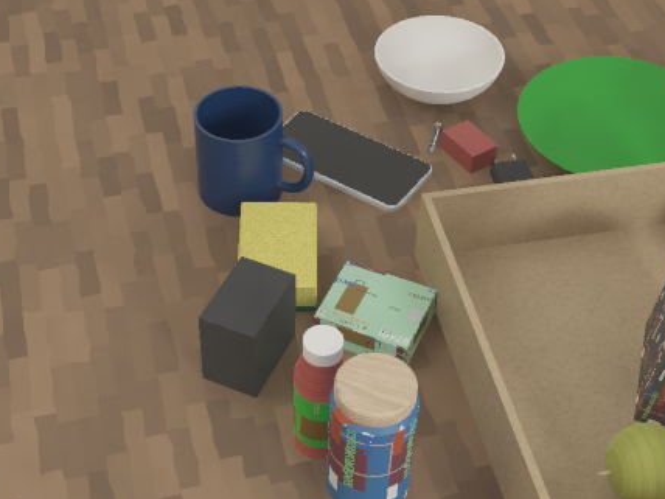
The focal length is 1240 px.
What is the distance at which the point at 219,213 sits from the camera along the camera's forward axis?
1.176 m

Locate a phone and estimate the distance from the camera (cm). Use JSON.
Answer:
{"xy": [355, 162], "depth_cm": 122.1}

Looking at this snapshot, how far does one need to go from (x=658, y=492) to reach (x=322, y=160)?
1.550 feet

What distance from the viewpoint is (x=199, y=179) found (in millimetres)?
1172

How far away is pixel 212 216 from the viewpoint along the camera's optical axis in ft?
3.849

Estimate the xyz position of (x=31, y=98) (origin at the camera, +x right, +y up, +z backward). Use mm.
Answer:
(-315, 158, -1292)

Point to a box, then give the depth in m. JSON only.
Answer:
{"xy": [376, 311], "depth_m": 1.056}

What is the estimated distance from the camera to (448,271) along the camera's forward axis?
1037 millimetres

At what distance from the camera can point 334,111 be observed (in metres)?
1.290

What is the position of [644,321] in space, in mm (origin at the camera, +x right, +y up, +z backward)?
(268, -62, -1092)

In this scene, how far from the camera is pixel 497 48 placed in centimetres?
131.2

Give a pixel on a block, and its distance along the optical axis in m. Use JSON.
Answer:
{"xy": [468, 146], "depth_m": 1.220}

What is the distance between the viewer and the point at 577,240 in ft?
3.808

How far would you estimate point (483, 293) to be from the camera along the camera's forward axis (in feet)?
3.641
